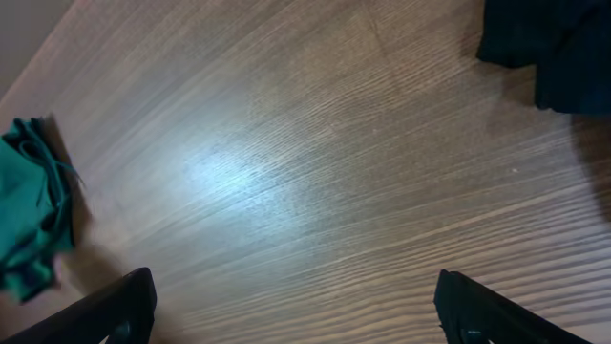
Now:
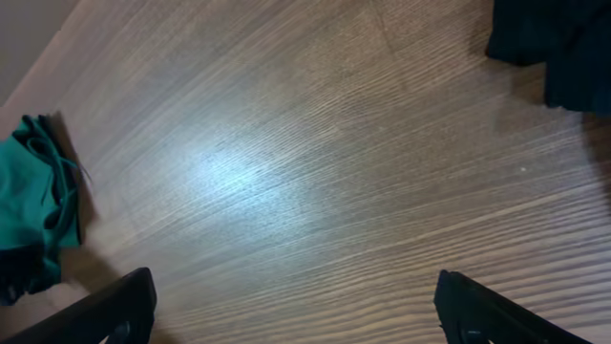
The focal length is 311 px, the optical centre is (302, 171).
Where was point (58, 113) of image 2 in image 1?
[51, 116]
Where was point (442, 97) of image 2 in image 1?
[435, 100]
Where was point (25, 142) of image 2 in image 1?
[17, 146]
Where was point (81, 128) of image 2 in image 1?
[74, 131]
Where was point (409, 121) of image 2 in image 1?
[402, 123]
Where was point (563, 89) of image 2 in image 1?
[552, 91]
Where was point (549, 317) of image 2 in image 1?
[545, 317]
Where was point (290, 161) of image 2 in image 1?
[285, 164]
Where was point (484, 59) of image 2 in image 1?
[475, 62]
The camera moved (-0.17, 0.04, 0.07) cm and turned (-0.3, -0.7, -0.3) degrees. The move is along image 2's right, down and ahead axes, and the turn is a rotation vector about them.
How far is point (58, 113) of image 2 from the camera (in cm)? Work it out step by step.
In image 1: (51, 116)
Lens distortion: small
Without the rotation = (51, 116) rotated by (0.3, 0.7, 0.3) degrees = (57, 114)
Shift in x = 57 − 58 = -1 px, too small to triangulate
Depth ≈ 54.0 cm
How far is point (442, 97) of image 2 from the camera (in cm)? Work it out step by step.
In image 1: (435, 100)
Lens distortion: small
Without the rotation = (435, 100) rotated by (0.3, 0.7, 0.3) degrees = (440, 99)
Shift in x = 440 − 442 = -2 px, too small to triangulate
Depth ≈ 27.3 cm
